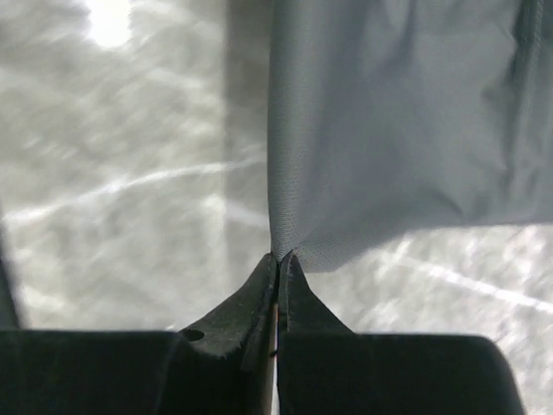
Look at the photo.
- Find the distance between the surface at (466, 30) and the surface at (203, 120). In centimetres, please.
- Around 14.7 centimetres
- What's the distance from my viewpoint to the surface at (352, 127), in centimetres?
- Around 20.5 centimetres
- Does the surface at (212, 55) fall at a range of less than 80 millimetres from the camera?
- No
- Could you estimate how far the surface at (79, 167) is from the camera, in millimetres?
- Around 200 millimetres
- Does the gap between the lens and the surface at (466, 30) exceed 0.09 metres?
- Yes
